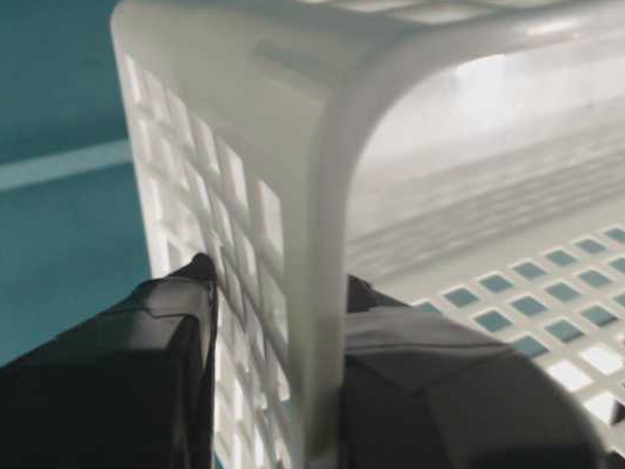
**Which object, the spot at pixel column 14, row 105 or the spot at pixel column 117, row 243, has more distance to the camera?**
The spot at pixel column 117, row 243

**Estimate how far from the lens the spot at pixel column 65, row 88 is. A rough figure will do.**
~15 in

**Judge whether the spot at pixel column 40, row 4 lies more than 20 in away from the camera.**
Nope

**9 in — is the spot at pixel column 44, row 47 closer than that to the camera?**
Nope

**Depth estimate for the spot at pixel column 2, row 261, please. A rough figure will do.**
~16 in

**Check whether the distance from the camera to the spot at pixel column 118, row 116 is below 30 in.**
Yep

